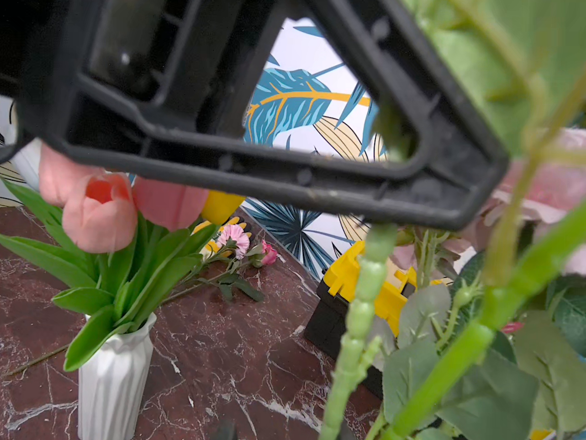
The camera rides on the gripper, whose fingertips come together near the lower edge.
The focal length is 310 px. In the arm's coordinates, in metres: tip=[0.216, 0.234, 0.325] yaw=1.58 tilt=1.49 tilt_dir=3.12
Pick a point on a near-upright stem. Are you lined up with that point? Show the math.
Near-upright stem: pixel (364, 282)
Spot straight below the gripper: (282, 433)
Gap right in the image ~ -0.003 m
Gap up in the image ~ 0.001 m
Image right, in the arm's axes = (cos(yaw), sin(yaw)) = (cos(1.58), sin(1.58)) = (-0.009, 1.000)
Image up, in the arm's axes = (-sin(yaw), cos(yaw)) = (-1.000, -0.009)
Move = gap right * image right + gap up * image up = -0.003 * (-0.009, 1.000) + 0.001 * (-1.000, -0.009) = (-0.001, -0.003) m
New position = tip + move = (0.216, 0.234) + (-0.001, -0.003) = (0.215, 0.231) m
Length of the move = sqrt((-0.001)**2 + (-0.003)**2) = 0.003 m
Lined up (within 0.02 m)? 0.003 < 0.02, so yes
